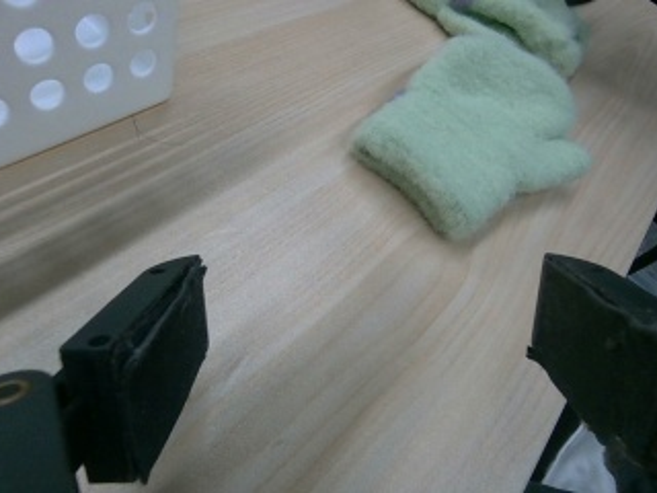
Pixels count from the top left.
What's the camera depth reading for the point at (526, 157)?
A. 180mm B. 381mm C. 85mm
A. 180mm
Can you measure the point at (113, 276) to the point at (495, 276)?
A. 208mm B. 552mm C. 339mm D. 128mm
D. 128mm
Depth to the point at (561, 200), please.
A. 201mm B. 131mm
A. 201mm
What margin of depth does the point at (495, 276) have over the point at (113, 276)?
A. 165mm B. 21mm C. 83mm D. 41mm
D. 41mm
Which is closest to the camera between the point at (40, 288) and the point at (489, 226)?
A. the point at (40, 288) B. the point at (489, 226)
A. the point at (40, 288)
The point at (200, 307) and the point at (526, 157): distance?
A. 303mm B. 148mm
B. 148mm
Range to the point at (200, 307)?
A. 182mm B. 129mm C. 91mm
C. 91mm
